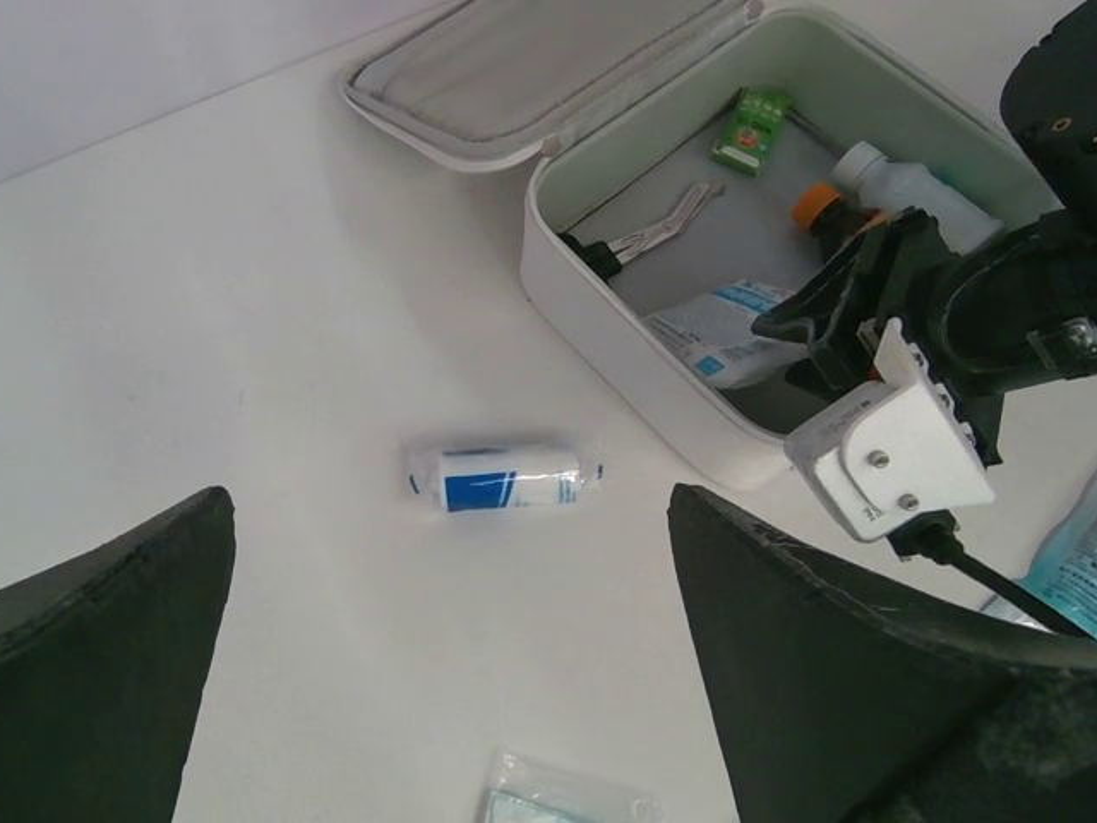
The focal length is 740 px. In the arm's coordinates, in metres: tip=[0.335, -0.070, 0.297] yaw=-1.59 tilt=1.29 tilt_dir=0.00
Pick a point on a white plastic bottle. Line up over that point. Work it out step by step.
White plastic bottle: pixel (897, 187)
Going straight down, the gripper lands at: (488, 650)
Gap right in the image ≈ 0.261 m
Gap up in the image ≈ 0.269 m
Image right, in the arm's axes = (cos(yaw), sin(yaw)) = (cos(-1.59), sin(-1.59)) = (-0.019, -1.000)
Image up, in the arm's axes = (-sin(yaw), cos(yaw)) = (1.000, -0.019)
Move = gap right × image right + gap up × image up = 0.261 × (-0.019, -1.000) + 0.269 × (1.000, -0.019) = (0.264, -0.266) m
Target = tip + move = (0.335, -0.070) + (0.264, -0.266) = (0.599, -0.336) m
Length of the move = √(0.264² + (-0.266)²) = 0.375 m
Lined up already (within 0.02 m)? 0.375 ≥ 0.02, so no
